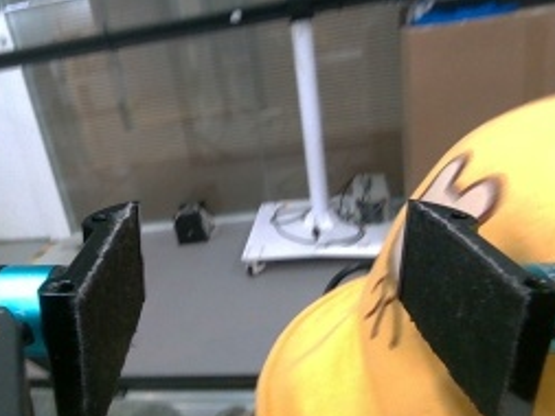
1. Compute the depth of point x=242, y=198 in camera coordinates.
It's about 93.4 in away.
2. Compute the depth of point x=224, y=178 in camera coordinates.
It's about 92.4 in away.
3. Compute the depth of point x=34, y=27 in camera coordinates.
It's about 83.9 in away.
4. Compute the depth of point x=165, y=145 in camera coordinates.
It's about 91.1 in away.
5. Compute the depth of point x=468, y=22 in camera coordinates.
It's about 61.2 in away.
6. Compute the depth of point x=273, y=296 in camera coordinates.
It's about 65.0 in away.
